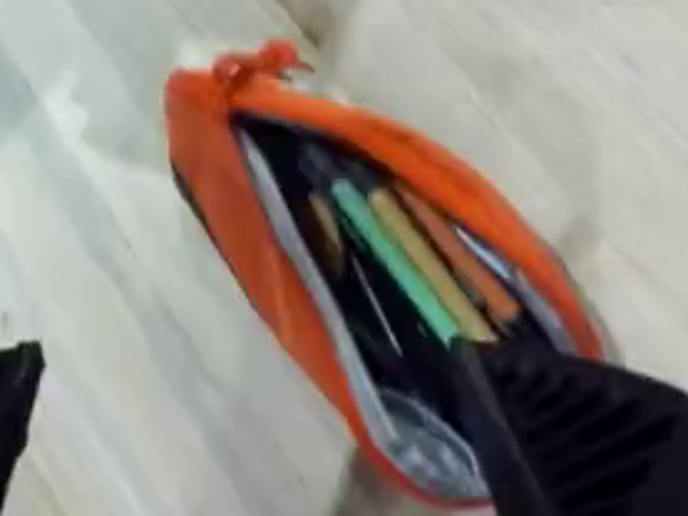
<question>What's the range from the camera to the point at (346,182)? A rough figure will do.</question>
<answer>~39 cm</answer>
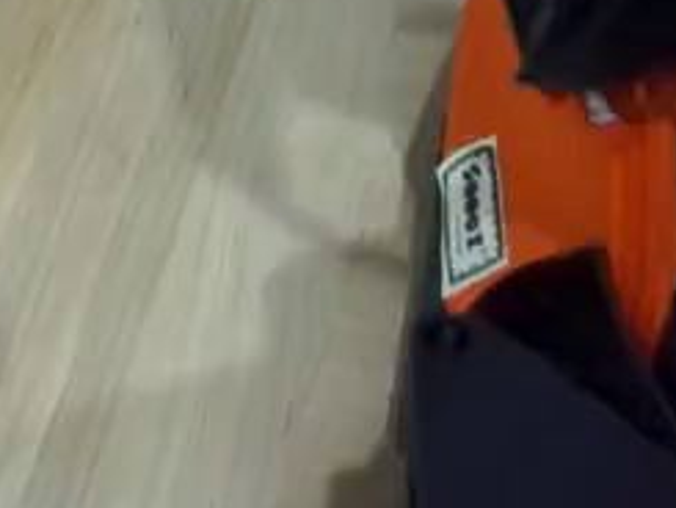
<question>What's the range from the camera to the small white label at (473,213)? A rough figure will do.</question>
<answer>~21 cm</answer>
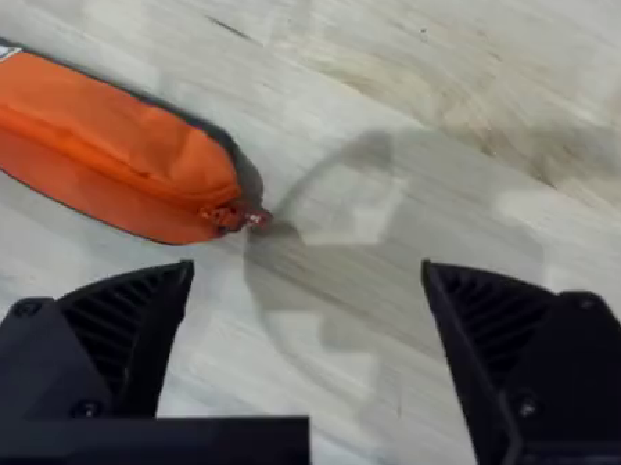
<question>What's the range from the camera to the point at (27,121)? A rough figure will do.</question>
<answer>~26 cm</answer>
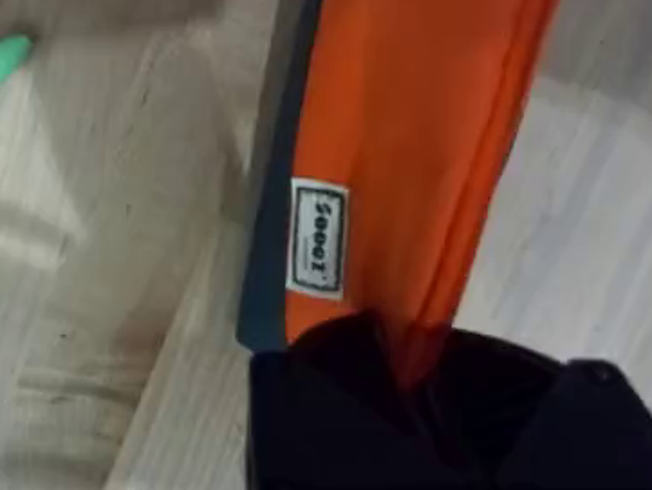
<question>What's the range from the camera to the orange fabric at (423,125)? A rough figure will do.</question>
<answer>~18 cm</answer>
